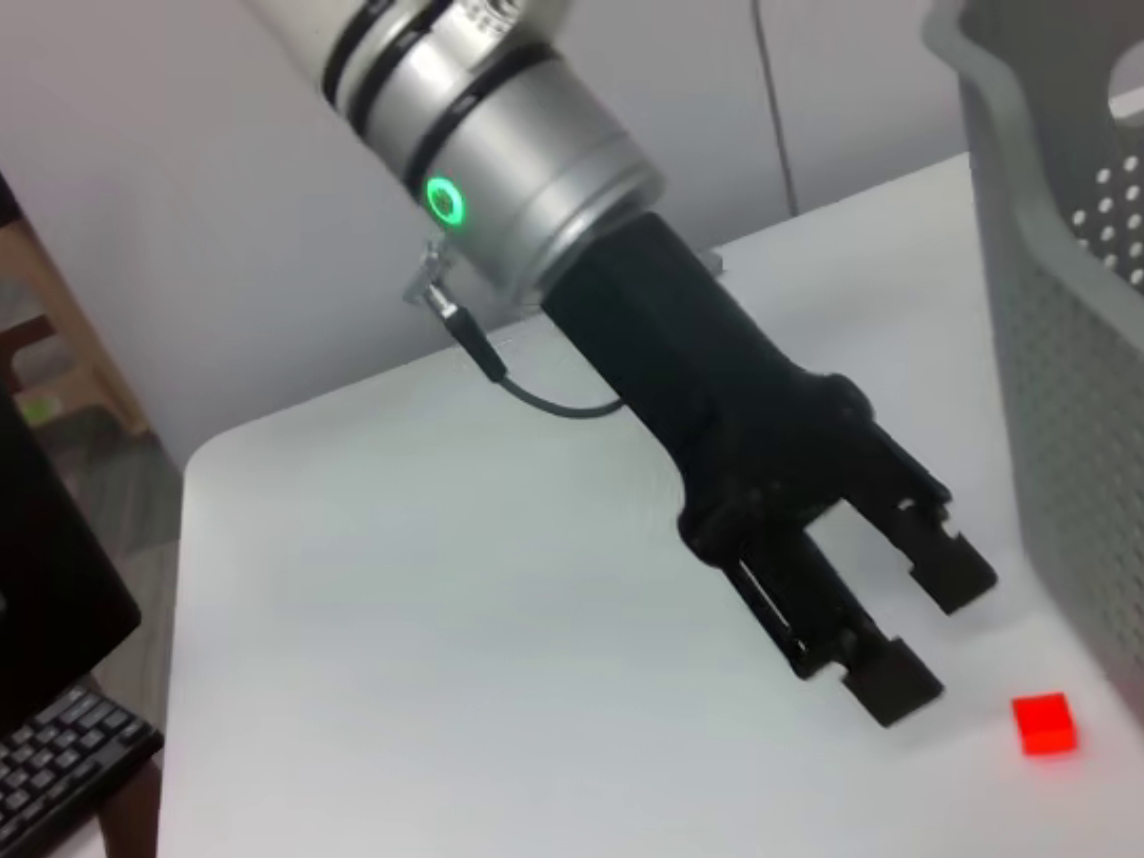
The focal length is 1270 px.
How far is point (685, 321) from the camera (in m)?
0.358
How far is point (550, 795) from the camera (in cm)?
43.0
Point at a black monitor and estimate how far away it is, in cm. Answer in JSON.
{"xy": [3, 599], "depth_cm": 69.3}
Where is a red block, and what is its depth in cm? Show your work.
Pixel: (1048, 728)
Edge pixels: (1042, 695), (1049, 754)
Apparent size = √((1049 - 1042)² + (754 - 695)²) = 59 px
True size ≈ 1.7 cm
Depth = focal length × true size / apparent size = 1270 × 1.7 / 59 = 36.6 cm
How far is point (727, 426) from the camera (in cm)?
35.4
